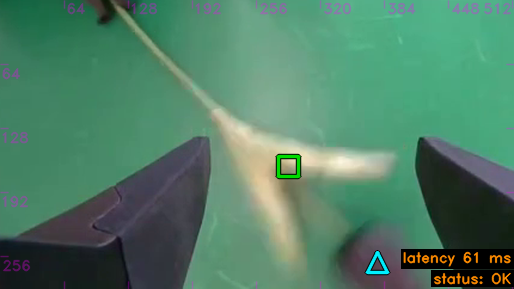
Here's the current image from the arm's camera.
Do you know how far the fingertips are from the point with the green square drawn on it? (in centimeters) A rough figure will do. 13 cm
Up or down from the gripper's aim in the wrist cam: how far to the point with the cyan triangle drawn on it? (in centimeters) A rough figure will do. down 11 cm
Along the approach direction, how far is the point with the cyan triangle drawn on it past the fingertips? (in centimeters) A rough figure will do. 7 cm
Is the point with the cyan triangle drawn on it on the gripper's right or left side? right
